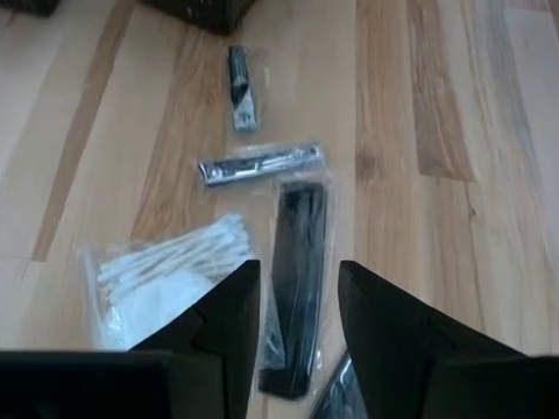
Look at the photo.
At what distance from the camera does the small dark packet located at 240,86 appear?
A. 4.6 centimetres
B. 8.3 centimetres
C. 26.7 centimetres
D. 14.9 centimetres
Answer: C. 26.7 centimetres
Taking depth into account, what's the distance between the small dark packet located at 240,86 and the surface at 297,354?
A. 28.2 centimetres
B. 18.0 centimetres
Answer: B. 18.0 centimetres
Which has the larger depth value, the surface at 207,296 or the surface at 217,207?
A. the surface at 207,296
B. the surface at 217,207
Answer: B. the surface at 217,207
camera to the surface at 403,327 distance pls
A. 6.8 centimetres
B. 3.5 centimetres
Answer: A. 6.8 centimetres
